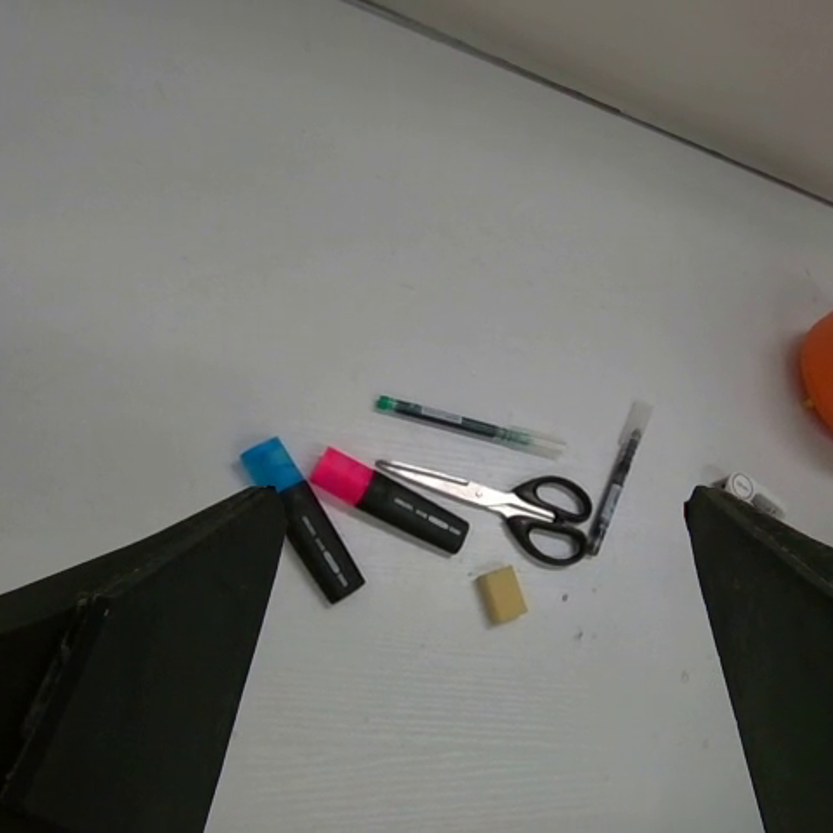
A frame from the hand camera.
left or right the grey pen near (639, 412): right
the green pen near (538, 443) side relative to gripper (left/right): right
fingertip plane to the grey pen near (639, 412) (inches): 11
